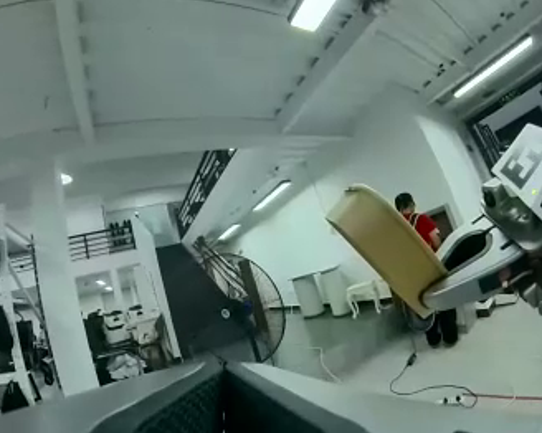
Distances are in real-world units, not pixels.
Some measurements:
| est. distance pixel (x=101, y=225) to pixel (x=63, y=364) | 5.61 m |
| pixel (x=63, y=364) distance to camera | 1.16 m |
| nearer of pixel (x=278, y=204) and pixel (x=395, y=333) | pixel (x=395, y=333) |
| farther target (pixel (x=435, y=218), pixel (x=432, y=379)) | pixel (x=435, y=218) |
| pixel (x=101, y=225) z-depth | 5.73 m |
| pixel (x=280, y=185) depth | 4.16 m |
